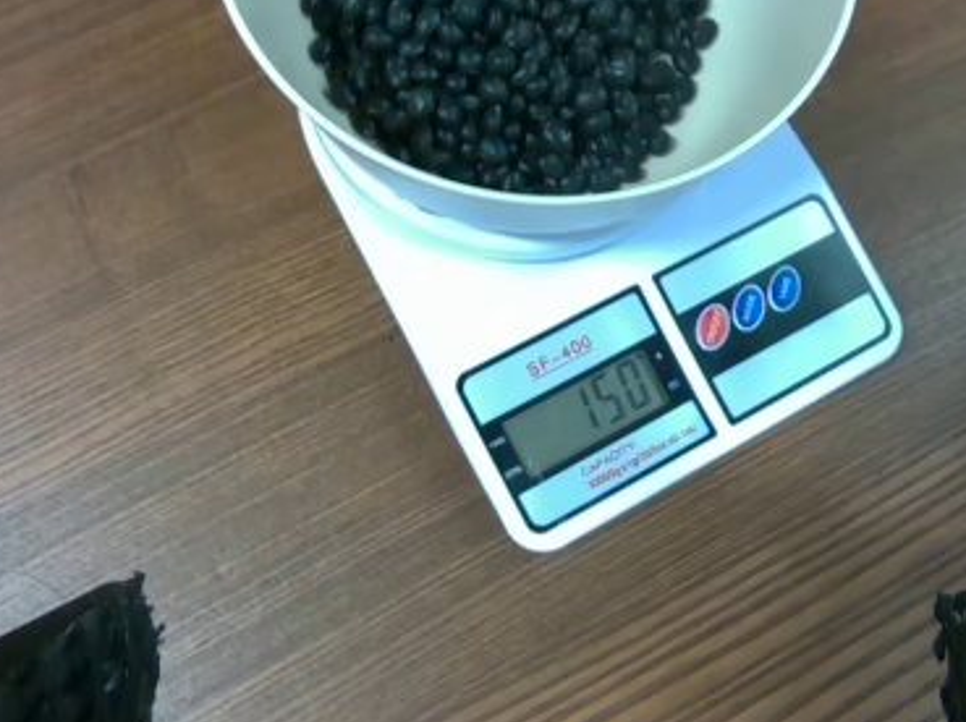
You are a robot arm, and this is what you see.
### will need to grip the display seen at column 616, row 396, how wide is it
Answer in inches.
0.8

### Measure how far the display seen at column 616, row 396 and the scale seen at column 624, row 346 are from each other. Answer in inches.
0.6

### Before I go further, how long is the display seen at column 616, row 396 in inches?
2.0

